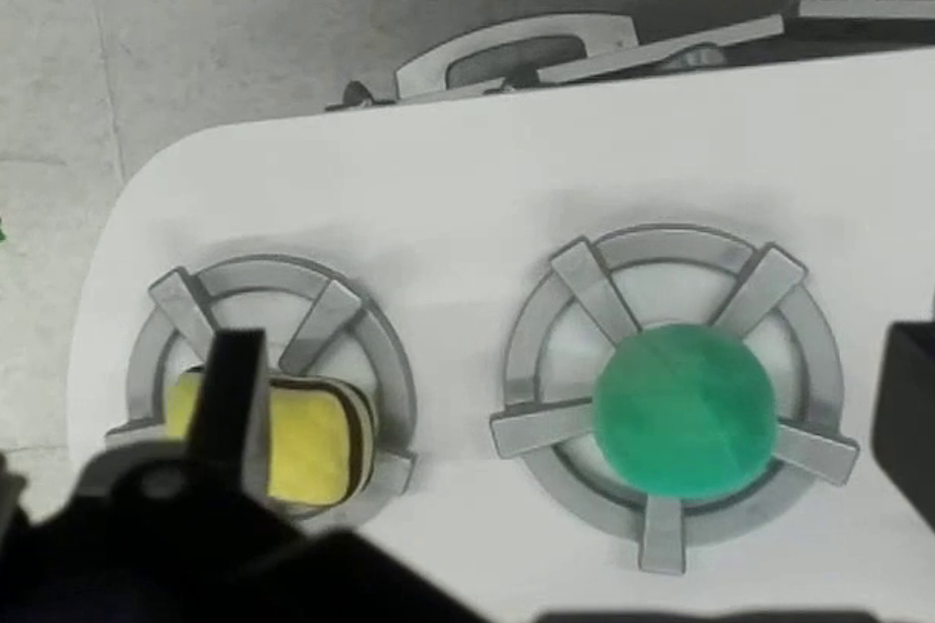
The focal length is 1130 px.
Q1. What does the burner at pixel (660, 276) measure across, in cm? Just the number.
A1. 13.7

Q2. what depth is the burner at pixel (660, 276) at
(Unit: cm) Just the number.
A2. 47.4

